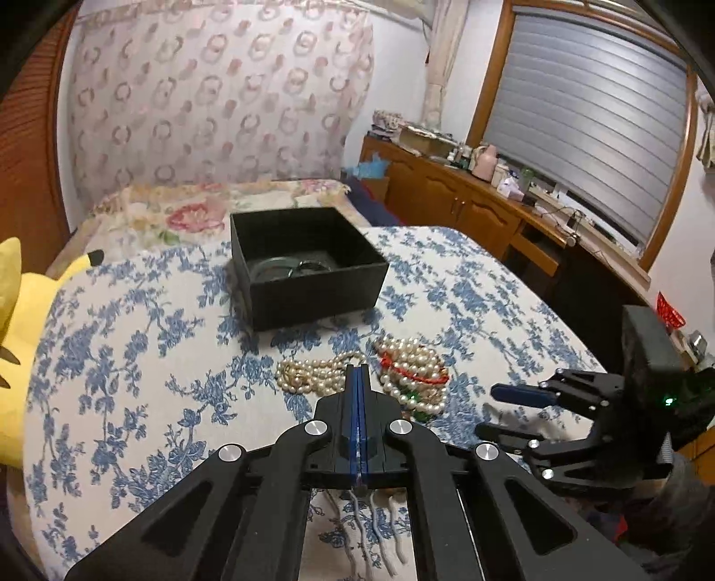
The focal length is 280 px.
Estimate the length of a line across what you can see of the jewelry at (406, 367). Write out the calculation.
True span ≈ 8.4 cm
Opposite edges: (376, 339), (445, 405)
Apparent span = √((445 − 376)² + (405 − 339)²) = 95 px
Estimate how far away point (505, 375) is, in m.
0.253
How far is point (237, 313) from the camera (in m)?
0.242
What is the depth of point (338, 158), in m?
2.031
